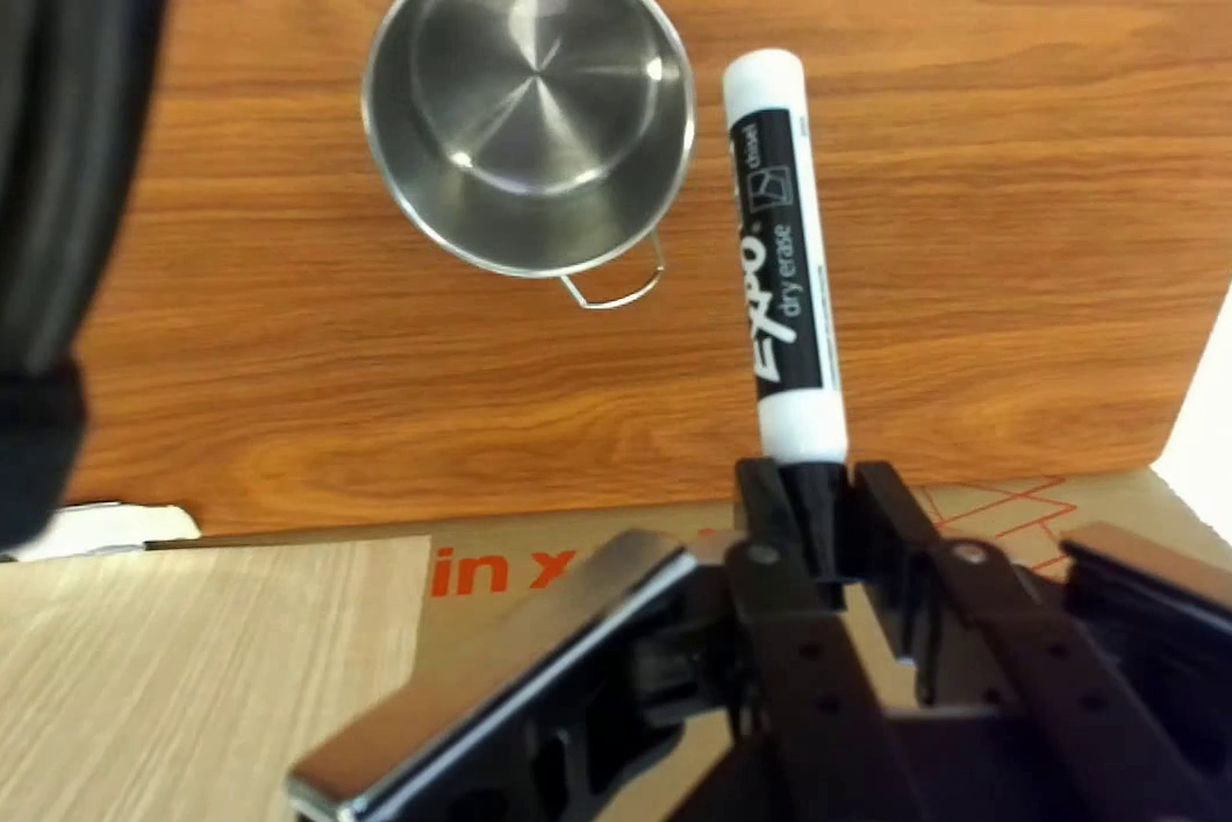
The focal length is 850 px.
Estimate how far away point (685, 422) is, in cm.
41.6
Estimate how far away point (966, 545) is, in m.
0.128
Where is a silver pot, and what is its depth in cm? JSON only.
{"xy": [525, 91], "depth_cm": 31.2}
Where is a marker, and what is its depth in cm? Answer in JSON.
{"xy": [785, 274], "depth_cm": 17.4}
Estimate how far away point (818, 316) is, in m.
0.173
